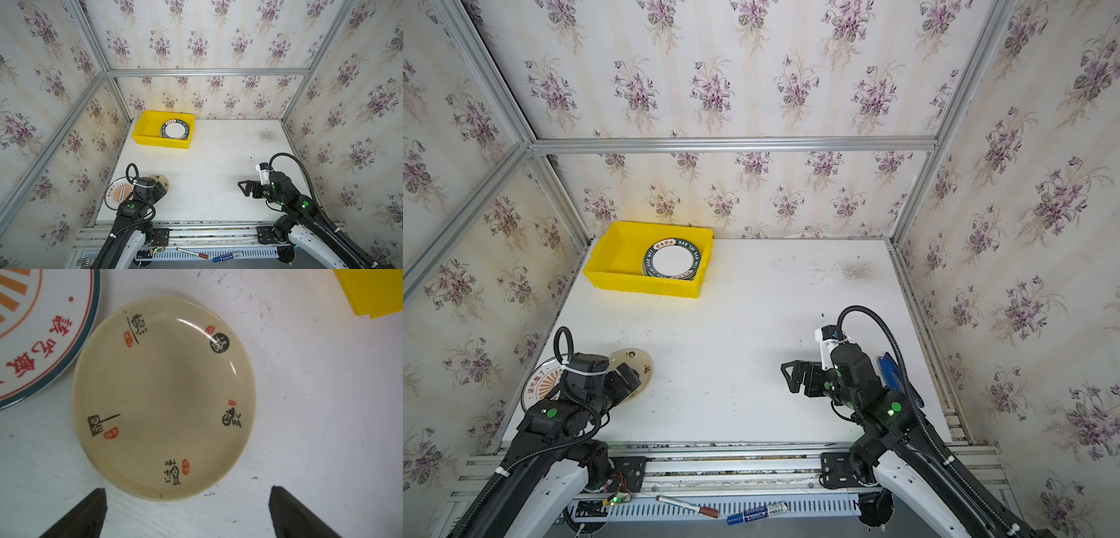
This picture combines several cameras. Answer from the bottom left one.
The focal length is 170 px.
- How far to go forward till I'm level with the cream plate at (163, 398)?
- Looks like 7.0cm.
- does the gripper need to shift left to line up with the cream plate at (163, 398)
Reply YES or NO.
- YES
